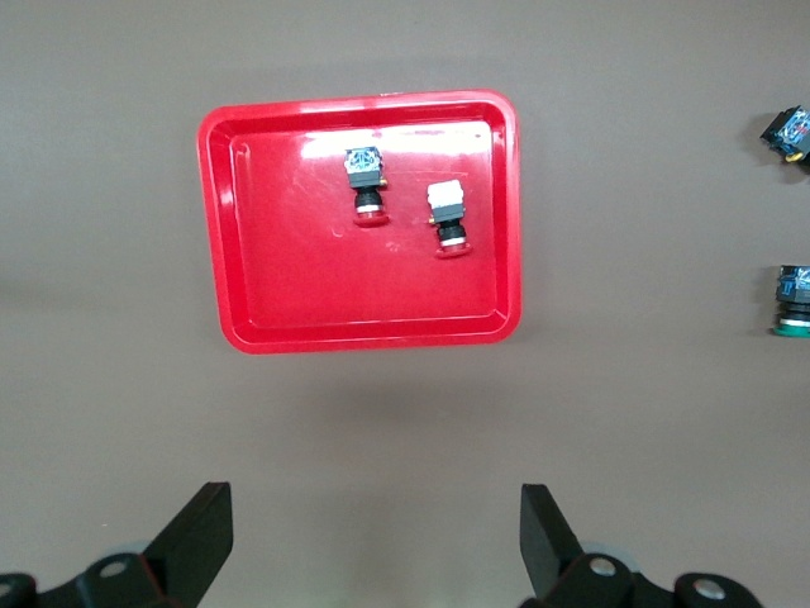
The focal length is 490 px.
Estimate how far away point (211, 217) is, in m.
0.521
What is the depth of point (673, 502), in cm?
60.2
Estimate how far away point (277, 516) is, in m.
0.620
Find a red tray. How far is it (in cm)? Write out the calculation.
Position in the image: (291, 291)
Edges: (208, 230), (520, 214)
Size in the image = √((520 - 208)² + (230 - 214)²) = 312 px
Real size ≈ 33.2 cm
Depth = focal length · real size / size in the image = 490 · 33.2 / 312 = 52.1 cm
